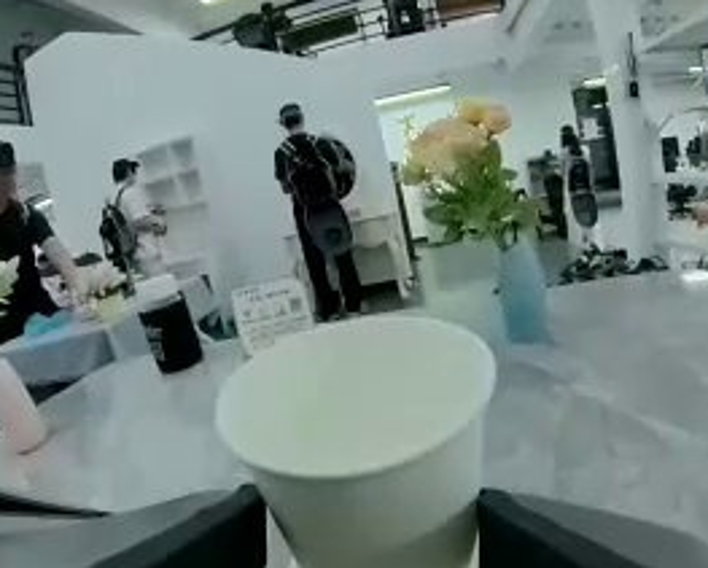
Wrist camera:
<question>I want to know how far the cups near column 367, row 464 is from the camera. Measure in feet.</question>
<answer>0.2 feet</answer>
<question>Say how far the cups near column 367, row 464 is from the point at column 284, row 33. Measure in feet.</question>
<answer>19.6 feet</answer>
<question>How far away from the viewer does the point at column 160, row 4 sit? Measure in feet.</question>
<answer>18.4 feet</answer>
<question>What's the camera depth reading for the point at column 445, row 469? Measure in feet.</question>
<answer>0.2 feet</answer>
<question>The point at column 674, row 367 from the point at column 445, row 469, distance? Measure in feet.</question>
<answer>1.3 feet</answer>
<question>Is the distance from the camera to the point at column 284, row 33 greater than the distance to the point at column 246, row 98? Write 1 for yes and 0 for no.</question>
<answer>1</answer>
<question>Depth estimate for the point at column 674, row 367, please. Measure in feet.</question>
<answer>1.1 feet</answer>
